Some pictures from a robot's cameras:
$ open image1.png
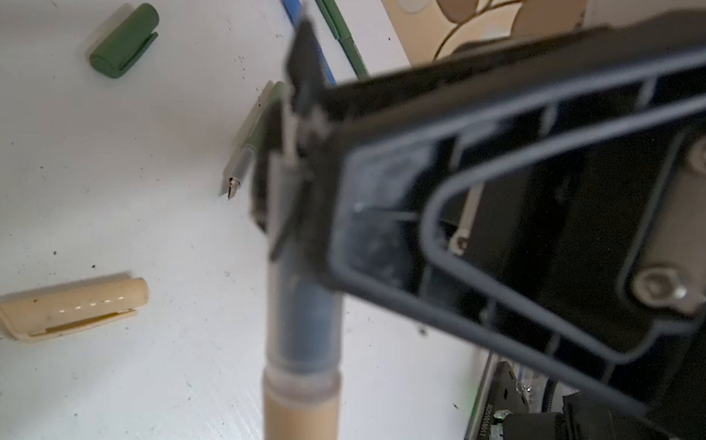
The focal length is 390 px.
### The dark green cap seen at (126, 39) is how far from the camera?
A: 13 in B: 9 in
B

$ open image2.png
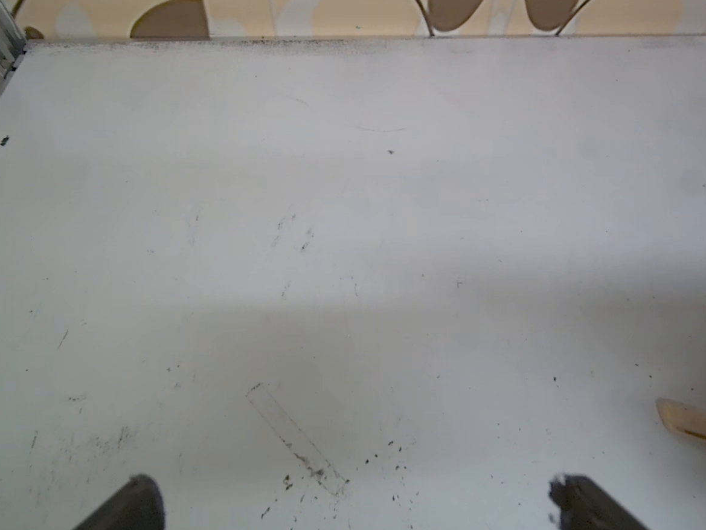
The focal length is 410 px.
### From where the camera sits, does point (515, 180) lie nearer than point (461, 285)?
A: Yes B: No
B

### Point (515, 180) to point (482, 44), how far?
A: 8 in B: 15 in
A

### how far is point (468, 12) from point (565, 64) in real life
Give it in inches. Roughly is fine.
5 in

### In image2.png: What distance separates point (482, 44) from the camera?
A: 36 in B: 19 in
B

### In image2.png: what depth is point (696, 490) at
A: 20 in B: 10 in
B

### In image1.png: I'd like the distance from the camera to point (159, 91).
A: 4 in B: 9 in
B

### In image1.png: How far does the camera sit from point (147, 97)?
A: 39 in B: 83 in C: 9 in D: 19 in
C

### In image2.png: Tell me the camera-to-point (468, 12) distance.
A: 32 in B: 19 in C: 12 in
B

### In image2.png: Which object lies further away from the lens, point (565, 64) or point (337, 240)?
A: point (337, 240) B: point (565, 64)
B

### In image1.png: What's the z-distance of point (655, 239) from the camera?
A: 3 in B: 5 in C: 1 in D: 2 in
A

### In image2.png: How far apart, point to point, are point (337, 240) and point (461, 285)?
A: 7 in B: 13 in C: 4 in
C

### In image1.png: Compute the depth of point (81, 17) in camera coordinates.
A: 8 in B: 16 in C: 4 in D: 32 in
A

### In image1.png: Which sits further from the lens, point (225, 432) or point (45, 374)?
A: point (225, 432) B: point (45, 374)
A

